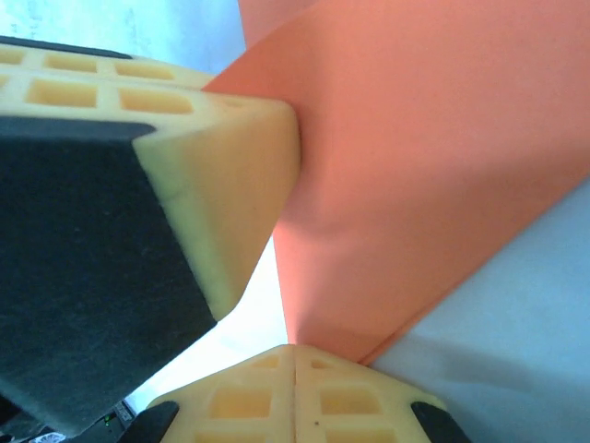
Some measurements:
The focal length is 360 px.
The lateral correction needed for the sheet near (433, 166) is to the right.
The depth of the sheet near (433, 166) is 5.8 cm.
